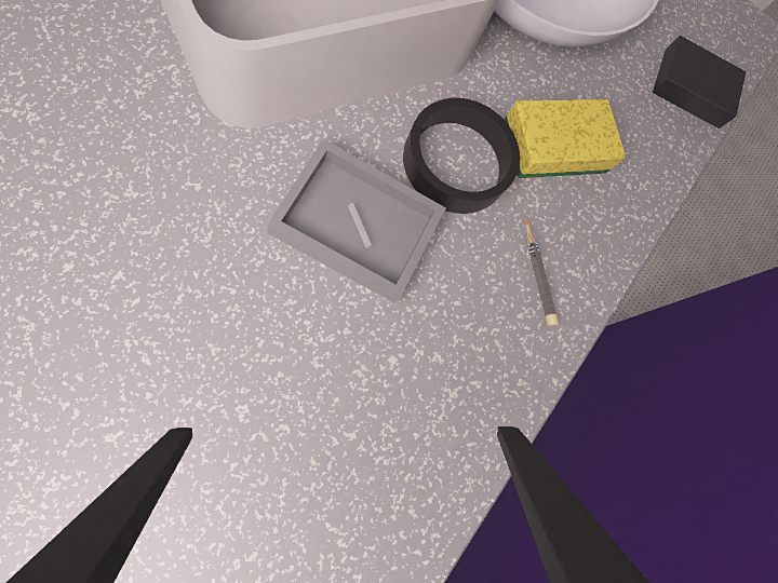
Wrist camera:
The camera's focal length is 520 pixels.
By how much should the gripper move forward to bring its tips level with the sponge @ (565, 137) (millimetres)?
283 millimetres.

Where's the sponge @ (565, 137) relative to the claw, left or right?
Right.

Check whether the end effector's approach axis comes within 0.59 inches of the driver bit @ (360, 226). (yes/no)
No.

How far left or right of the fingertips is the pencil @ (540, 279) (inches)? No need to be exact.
Right by 6 inches.

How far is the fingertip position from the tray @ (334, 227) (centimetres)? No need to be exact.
23 centimetres.

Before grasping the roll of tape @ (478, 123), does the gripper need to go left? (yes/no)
No.

